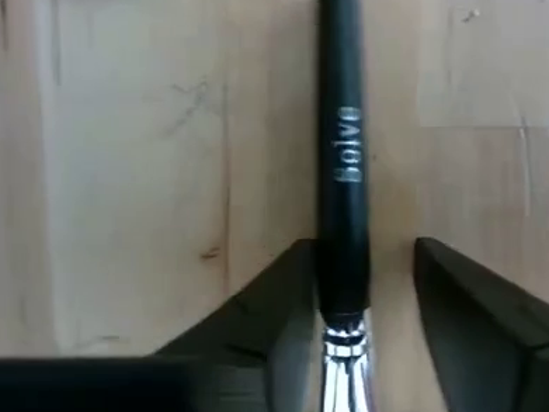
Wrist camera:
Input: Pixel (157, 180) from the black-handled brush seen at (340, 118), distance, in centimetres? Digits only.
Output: 4.6
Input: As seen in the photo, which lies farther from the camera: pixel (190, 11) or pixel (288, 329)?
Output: pixel (190, 11)
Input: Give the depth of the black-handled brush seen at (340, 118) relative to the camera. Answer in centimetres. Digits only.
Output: 9.4
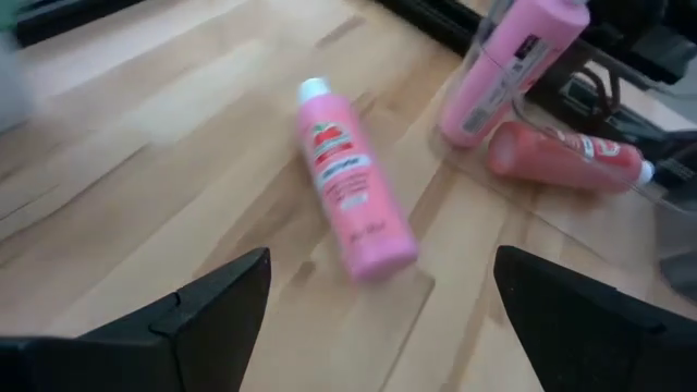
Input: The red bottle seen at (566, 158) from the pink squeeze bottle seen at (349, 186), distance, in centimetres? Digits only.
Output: 20.8
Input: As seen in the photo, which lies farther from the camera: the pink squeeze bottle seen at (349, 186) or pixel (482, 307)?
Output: pixel (482, 307)
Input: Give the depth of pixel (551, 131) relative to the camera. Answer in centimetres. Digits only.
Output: 30.7
